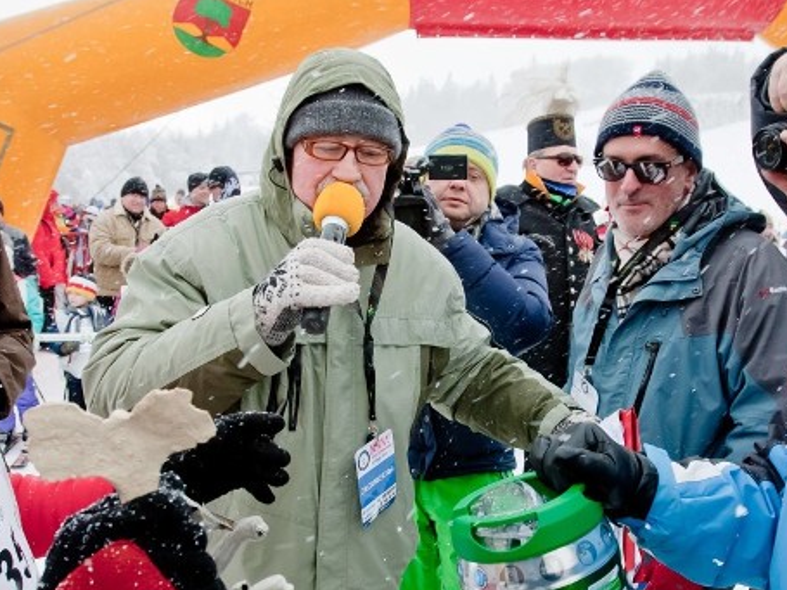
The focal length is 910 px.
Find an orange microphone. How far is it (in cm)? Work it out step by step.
Pixel: (334, 229)
Endpoints: (313, 334), (345, 184)
Apparent size = √((345 − 313)² + (334 − 184)²) = 153 px
Real size ≈ 22.7 cm
Distance = focal length × real size ÷ apparent size = 910 × 22.7 ÷ 153 = 135.0 cm
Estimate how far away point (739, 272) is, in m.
1.656
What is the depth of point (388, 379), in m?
1.501
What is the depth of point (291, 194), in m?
1.481
